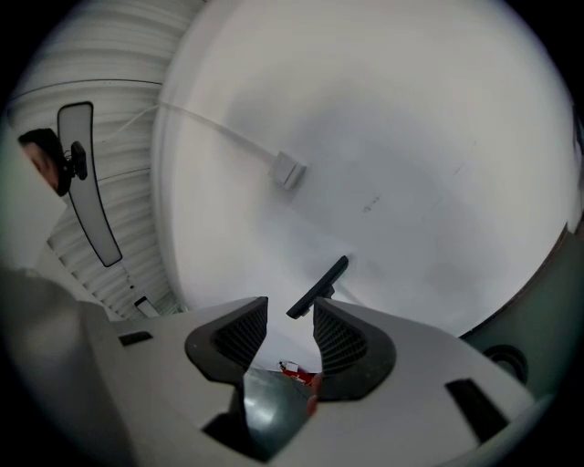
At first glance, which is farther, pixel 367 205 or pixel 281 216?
pixel 281 216

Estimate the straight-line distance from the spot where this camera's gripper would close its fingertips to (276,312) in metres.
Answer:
0.824

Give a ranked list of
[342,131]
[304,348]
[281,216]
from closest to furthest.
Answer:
1. [342,131]
2. [281,216]
3. [304,348]

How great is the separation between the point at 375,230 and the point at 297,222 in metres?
0.259

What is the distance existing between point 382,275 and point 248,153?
0.647 metres

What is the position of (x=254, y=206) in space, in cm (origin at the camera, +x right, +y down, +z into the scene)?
(-15.5, -10.5, 52.9)

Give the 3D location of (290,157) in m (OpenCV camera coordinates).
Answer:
(-0.007, -0.212, 0.358)

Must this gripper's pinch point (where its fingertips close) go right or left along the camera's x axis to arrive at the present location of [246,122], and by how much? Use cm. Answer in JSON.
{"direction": "left", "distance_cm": 15.6}

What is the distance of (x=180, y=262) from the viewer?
1.184 meters

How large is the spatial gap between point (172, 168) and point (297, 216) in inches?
34.62

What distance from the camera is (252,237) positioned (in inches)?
23.66

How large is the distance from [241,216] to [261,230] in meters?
0.113

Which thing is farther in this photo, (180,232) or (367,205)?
(180,232)

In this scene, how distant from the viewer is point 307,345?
85.2 centimetres

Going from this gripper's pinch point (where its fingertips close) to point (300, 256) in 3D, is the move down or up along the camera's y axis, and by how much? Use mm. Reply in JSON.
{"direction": "down", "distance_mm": 41}

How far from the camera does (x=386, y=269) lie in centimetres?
41.6

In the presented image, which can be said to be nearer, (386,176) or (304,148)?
(386,176)

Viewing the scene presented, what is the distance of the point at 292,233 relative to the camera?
1.671ft

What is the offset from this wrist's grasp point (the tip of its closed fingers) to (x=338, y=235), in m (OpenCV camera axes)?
(0.155, -0.044, 0.336)

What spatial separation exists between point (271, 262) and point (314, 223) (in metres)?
0.284

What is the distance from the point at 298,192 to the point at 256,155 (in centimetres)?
20.2

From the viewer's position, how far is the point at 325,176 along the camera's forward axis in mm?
384

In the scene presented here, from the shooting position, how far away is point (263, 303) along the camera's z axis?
0.095 metres

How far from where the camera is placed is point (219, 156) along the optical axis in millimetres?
498

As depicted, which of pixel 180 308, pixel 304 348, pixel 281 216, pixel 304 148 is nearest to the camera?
pixel 304 148

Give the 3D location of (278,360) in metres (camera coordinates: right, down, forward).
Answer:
(-0.176, 1.558, 1.317)

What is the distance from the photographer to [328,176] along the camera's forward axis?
0.380 meters
